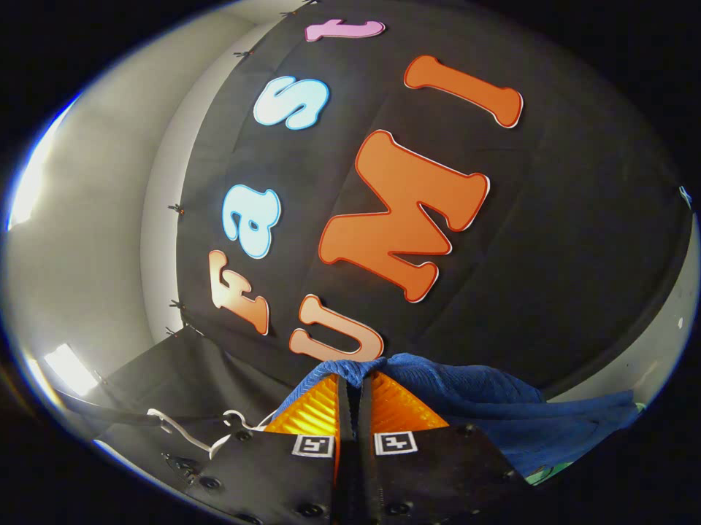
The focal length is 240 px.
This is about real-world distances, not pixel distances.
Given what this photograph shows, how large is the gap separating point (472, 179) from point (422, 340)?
496 millimetres

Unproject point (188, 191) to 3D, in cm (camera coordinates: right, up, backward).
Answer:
(-63.1, 32.1, -71.2)

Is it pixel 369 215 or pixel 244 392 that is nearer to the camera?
pixel 369 215

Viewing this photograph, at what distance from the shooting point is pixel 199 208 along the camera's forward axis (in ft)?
2.33

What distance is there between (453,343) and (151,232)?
4.612ft

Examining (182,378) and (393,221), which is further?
(182,378)

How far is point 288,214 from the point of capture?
0.61 meters

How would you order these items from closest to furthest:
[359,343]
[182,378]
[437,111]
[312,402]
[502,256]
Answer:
1. [312,402]
2. [437,111]
3. [502,256]
4. [359,343]
5. [182,378]

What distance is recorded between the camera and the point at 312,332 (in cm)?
67.6

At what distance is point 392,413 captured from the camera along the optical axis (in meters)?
0.08

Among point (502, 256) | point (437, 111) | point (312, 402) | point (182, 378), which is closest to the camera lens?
point (312, 402)

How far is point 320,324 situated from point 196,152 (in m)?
0.86

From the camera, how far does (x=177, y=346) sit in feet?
2.69

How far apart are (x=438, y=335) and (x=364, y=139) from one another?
61.0cm

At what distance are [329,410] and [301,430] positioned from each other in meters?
0.02

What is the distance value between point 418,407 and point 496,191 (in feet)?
1.77

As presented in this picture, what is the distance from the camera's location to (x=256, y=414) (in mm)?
715

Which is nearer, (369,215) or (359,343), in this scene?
(369,215)

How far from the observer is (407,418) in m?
0.07

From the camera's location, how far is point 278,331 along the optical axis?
0.71 metres

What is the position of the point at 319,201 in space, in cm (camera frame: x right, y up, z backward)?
(-7.9, 17.8, -57.7)

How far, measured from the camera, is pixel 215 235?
709 millimetres

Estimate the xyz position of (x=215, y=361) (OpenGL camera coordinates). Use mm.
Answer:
(-585, -480, -798)
